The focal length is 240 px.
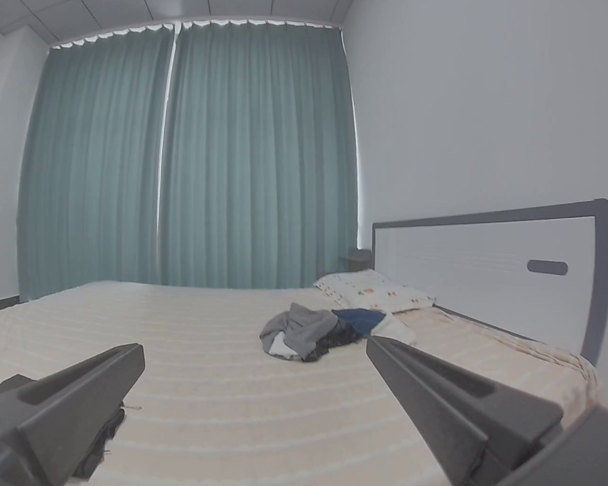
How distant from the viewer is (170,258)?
5.922 ft

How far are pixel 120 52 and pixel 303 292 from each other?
2.83 meters

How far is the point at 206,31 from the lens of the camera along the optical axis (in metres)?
1.75

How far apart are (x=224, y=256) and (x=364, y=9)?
2393 millimetres

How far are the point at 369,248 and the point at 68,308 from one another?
6.488ft

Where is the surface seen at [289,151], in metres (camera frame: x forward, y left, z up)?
(1.992, 0.102, 0.764)

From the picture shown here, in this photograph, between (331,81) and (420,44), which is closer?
(420,44)

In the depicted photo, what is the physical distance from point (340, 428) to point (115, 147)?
2405 mm

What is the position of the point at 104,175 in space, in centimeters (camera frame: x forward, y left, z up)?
(162.1, 171.1, 57.8)

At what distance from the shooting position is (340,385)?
0.59 metres

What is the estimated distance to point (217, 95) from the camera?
5.994ft

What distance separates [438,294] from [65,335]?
5.178 feet

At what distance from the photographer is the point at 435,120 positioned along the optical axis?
1131mm

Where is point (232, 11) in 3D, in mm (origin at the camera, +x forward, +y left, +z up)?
(1683, 572, 2226)

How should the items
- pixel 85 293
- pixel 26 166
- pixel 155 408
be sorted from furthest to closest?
pixel 26 166
pixel 85 293
pixel 155 408

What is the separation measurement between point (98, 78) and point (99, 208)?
135.9cm

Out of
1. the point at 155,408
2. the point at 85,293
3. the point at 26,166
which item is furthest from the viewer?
the point at 26,166

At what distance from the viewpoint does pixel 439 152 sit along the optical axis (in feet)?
3.74

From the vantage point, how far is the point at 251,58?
1.88 m

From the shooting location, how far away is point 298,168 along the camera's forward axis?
2.02 m

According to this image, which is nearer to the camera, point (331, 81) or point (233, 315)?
point (233, 315)

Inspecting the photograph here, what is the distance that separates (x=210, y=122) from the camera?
1825 mm

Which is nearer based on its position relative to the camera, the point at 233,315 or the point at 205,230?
the point at 233,315
